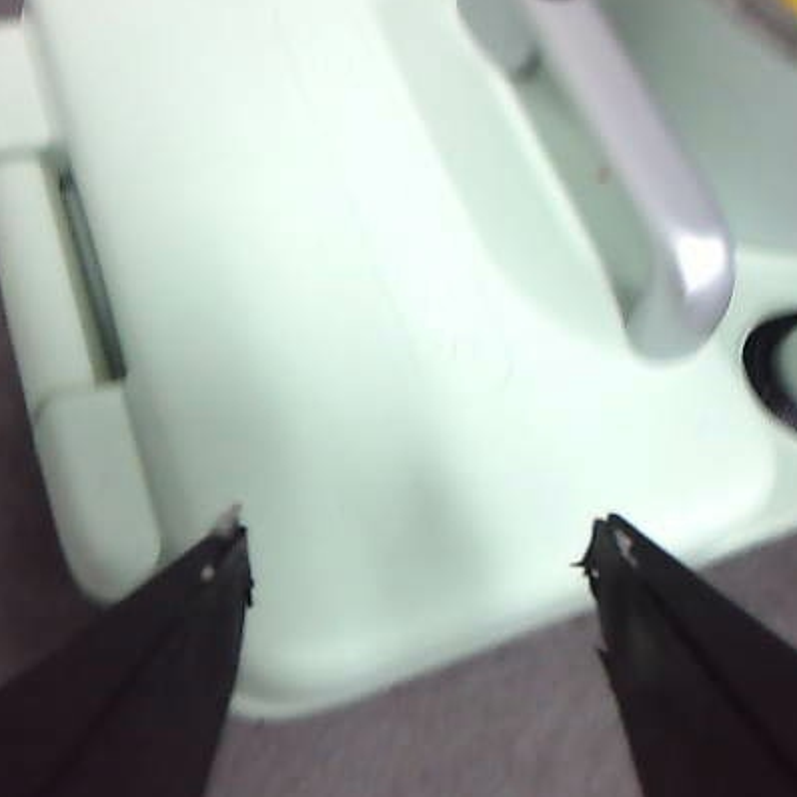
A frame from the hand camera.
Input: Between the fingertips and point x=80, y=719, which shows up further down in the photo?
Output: In the photo, point x=80, y=719 appears further down.
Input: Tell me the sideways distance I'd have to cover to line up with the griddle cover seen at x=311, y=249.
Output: It comes to 3.1 cm left.
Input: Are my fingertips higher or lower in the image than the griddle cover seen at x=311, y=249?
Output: The fingertips are lower in the image.
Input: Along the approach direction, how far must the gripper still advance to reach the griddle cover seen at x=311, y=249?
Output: 13.0 cm forward.
